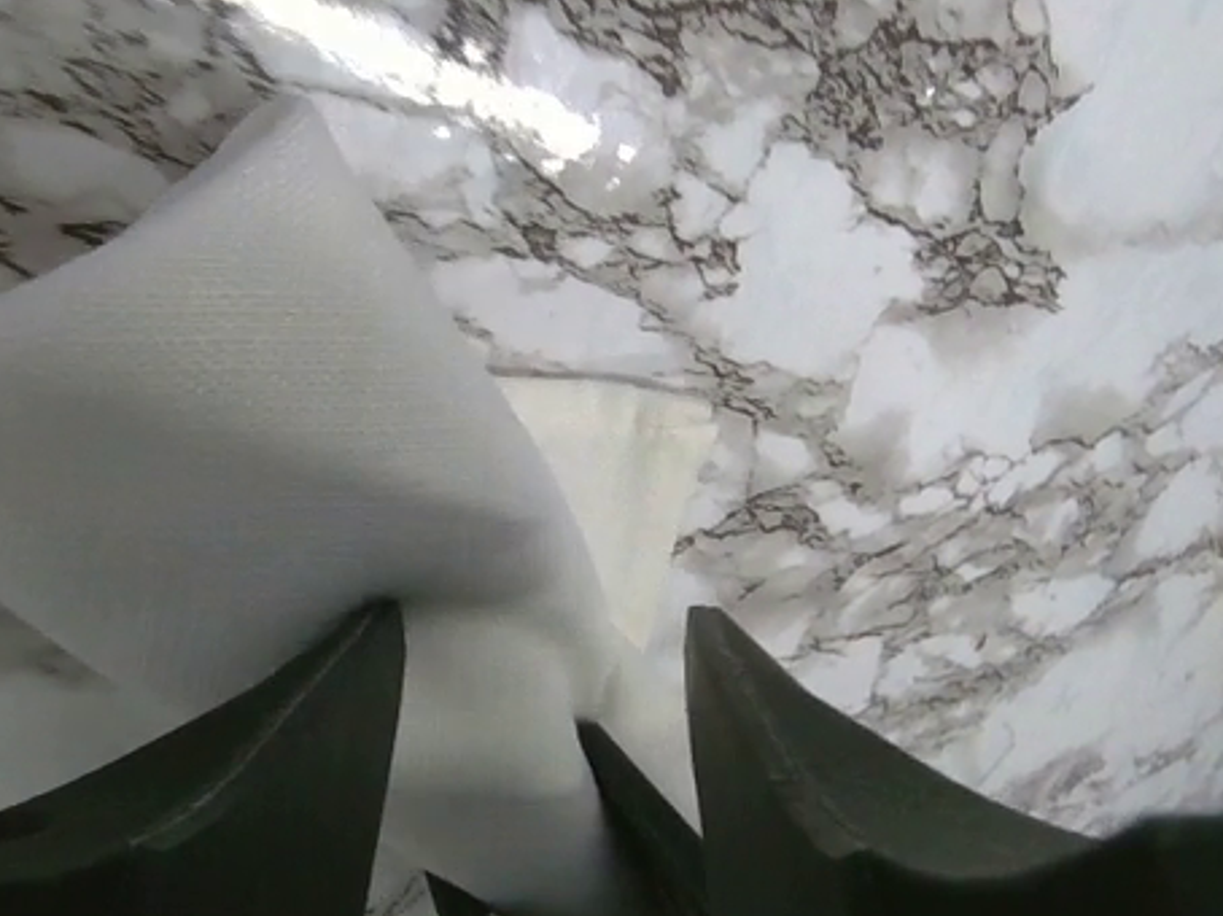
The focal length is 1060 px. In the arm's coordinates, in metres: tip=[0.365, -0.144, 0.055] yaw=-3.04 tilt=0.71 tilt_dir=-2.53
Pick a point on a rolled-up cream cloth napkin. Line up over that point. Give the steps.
Rolled-up cream cloth napkin: at (227, 429)
Spot straight below the gripper: (482, 578)
Gap right in the image ~ -0.033 m
Gap up in the image ~ 0.035 m
Image right, in the arm's axes = (cos(yaw), sin(yaw)) = (cos(-3.04), sin(-3.04)) = (-0.995, -0.101)
Image up, in the arm's axes = (-sin(yaw), cos(yaw)) = (0.101, -0.995)
Move = gap right * image right + gap up * image up = -0.033 * (-0.995, -0.101) + 0.035 * (0.101, -0.995) = (0.036, -0.031) m
Target = tip + move = (0.365, -0.144) + (0.036, -0.031) = (0.401, -0.175) m
Distance to move = sqrt(0.036**2 + (-0.031)**2) = 0.048 m
Already lined up (within 0.02 m)? 0.048 >= 0.02, so no
